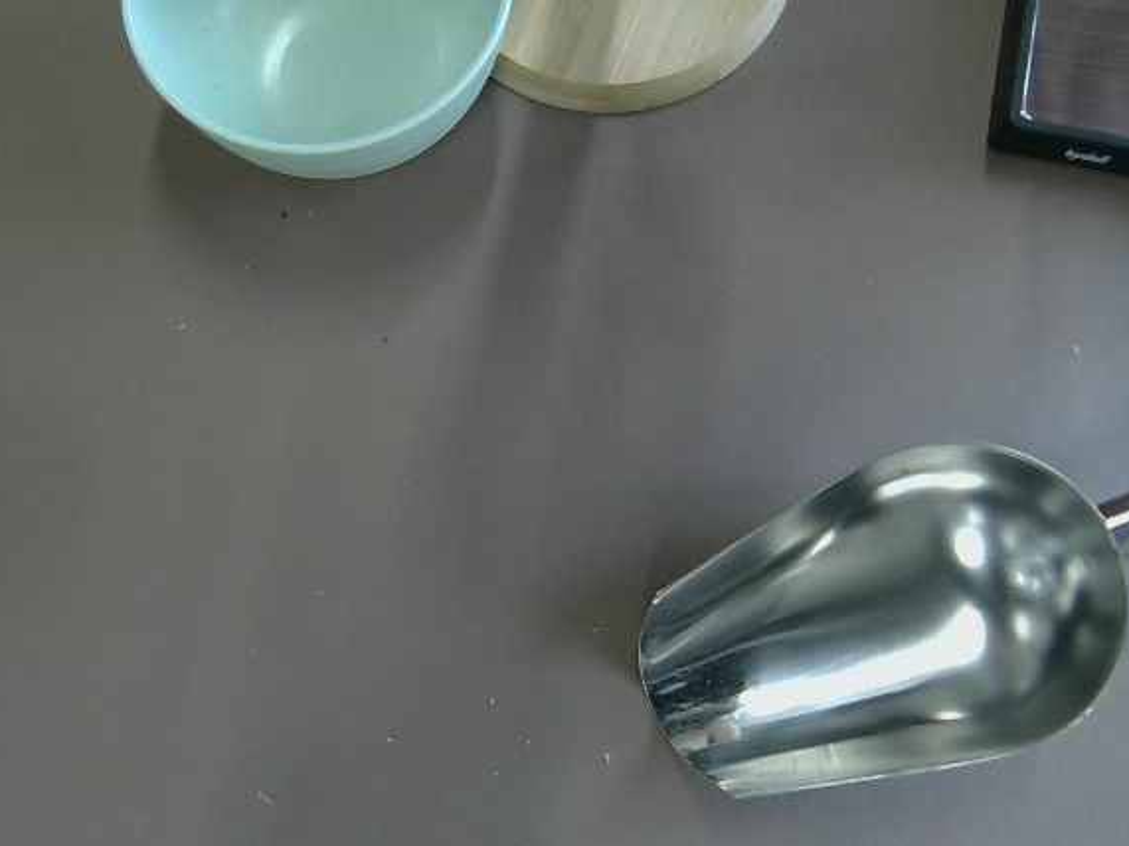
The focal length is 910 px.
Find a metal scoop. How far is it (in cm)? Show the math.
Pixel: (924, 621)
Endpoints: (874, 463), (922, 770)
Apparent size = √((922 - 874)² + (770 - 463)²) = 311 px
True size ≈ 9.9 cm
Distance = focal length · true size / apparent size = 910 · 9.9 / 311 = 29.0 cm
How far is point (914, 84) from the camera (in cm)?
35.8
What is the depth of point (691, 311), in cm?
34.4
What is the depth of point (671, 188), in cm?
35.3
